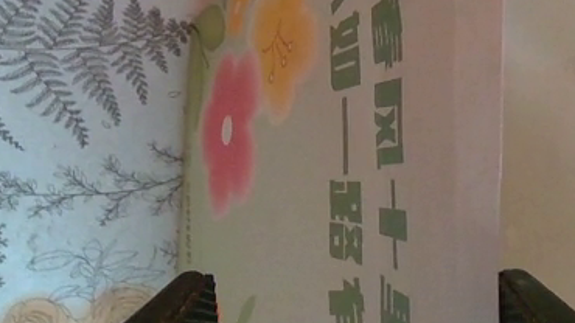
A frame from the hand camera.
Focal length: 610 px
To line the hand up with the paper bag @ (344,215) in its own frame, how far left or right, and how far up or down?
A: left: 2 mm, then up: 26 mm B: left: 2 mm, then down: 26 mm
B

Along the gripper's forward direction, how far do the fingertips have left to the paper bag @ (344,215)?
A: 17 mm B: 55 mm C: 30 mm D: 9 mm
B

